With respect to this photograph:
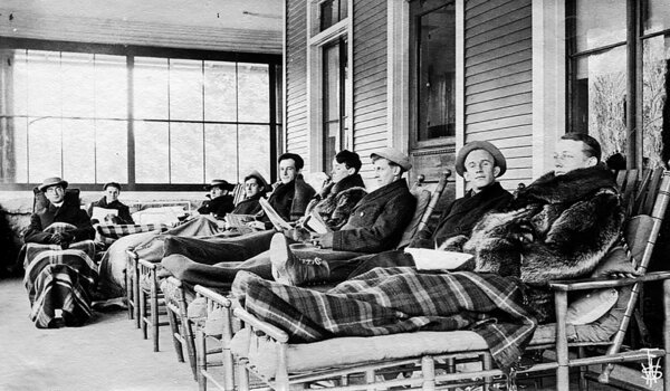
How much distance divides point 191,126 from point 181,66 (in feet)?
3.14

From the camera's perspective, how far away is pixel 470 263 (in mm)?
3436

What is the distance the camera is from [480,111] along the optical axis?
530 cm

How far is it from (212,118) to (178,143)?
2.28 feet

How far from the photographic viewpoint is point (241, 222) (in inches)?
265

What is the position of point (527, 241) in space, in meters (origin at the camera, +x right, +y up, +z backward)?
(0.88, -0.21, -3.39)

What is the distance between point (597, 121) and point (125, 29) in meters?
8.42

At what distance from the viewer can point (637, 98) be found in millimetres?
4078

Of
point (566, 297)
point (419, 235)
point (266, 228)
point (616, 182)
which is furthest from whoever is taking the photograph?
point (266, 228)

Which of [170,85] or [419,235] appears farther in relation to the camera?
[170,85]

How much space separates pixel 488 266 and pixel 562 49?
184 centimetres

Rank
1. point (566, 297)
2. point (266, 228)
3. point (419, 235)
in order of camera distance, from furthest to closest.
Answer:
point (266, 228) > point (419, 235) > point (566, 297)

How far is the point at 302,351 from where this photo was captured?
254 cm

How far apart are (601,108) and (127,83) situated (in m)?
8.37

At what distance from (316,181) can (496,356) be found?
493cm

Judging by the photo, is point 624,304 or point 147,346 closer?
point 624,304

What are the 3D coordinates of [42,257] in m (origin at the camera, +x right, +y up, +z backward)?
(-2.59, -0.55, -6.56)

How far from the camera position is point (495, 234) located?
3516 mm

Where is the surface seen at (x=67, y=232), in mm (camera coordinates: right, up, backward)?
(-2506, -351, -6934)

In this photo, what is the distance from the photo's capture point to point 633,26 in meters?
4.08

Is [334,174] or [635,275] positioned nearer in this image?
[635,275]

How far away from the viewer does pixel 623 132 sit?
4.16 metres

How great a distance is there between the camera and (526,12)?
4.79 m
